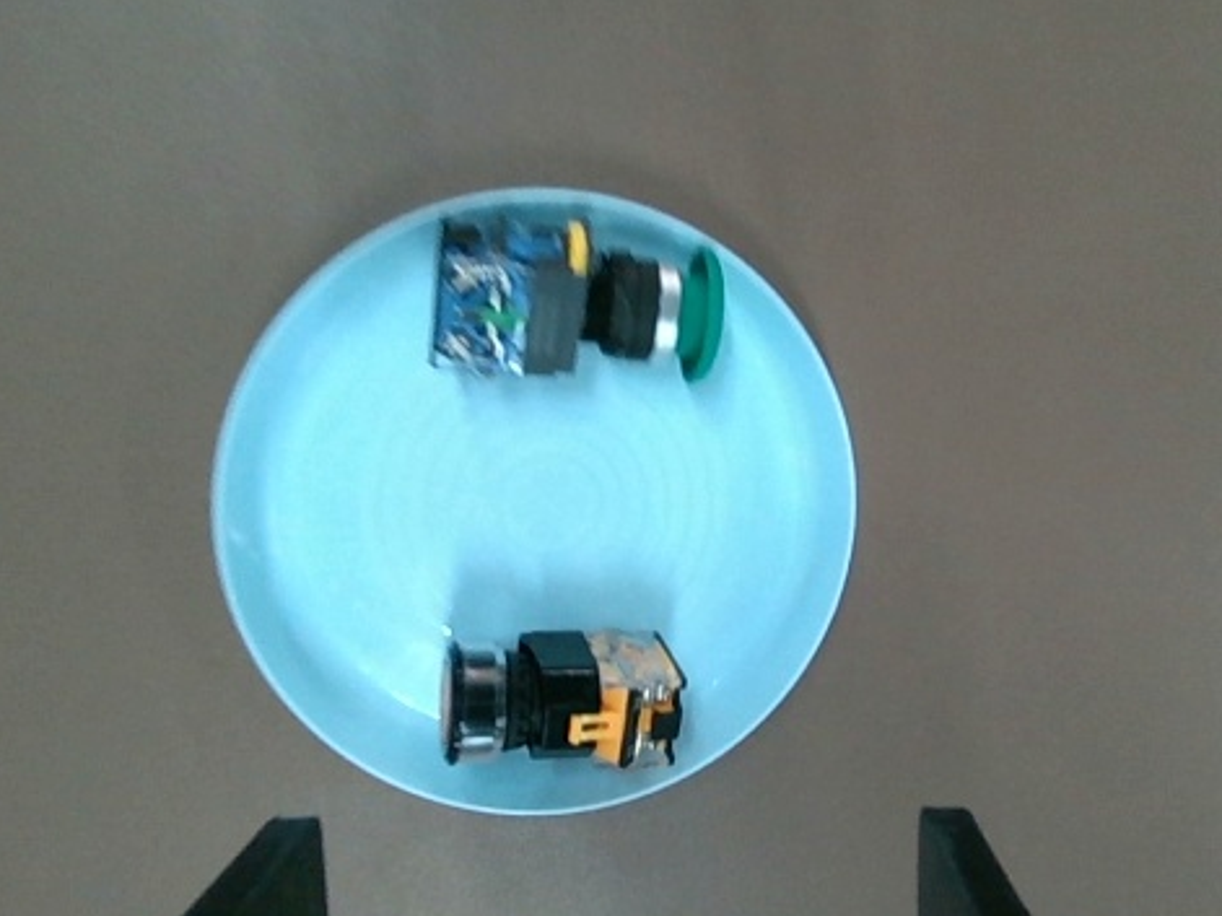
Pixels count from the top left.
(1) How broad is the blue plate at (x=408, y=504)?
A) 3 inches B) 7 inches C) 16 inches
Solution: B
